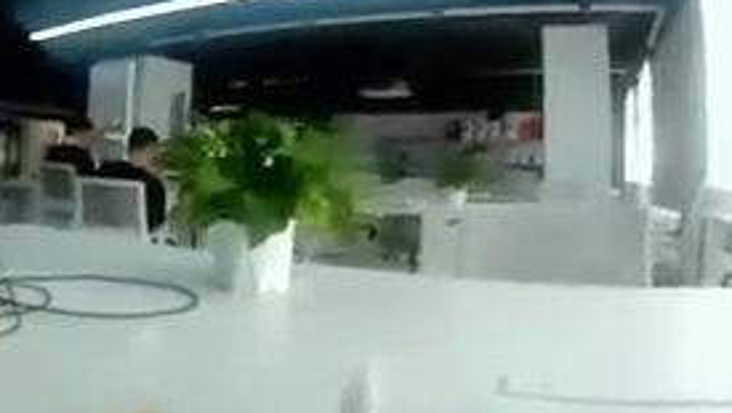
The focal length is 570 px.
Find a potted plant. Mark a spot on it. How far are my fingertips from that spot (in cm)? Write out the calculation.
Where the fingertips would meet: pixel (369, 389), depth ≈ 12.8 cm
Potted plant: pixel (256, 177), depth ≈ 90.3 cm
Ahead = object depth − fingertip depth = 90.3 − 12.8 = 77.5 cm
Right of the fingertips ≈ -11.5 cm
Down from the fingertips ≈ -2.6 cm
Straight-line distance = √(ahead² + right² + down²) = √(77.5² + (-11.5)² + (-2.6)²) = 78.4 cm
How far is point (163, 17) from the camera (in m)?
4.748
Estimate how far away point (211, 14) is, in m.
4.783
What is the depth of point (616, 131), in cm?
493.5
